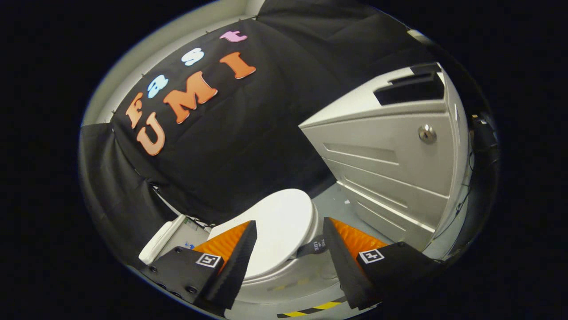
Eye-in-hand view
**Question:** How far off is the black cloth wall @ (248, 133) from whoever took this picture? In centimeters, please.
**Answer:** 93.9

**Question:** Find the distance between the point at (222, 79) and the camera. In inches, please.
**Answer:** 29.9

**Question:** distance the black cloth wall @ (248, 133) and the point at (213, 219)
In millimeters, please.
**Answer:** 1066

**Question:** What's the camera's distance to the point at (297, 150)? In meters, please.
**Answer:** 1.058

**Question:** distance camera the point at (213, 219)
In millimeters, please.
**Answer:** 1260

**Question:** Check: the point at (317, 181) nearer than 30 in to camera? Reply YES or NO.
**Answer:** NO

